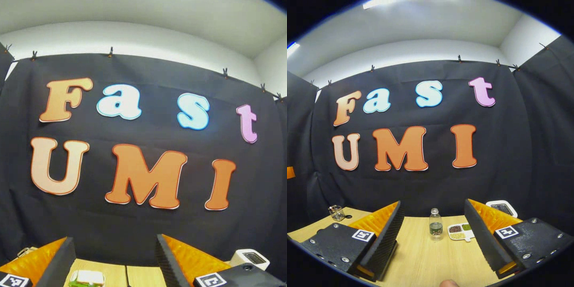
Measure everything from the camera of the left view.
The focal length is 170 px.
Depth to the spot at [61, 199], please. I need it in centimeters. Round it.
72 cm
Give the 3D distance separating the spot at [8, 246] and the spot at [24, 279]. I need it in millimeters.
1029 mm
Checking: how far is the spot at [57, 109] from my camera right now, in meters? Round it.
0.83 m
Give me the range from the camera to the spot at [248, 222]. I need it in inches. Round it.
28 in
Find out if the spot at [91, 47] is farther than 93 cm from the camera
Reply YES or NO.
YES
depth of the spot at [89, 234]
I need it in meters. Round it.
0.71 m
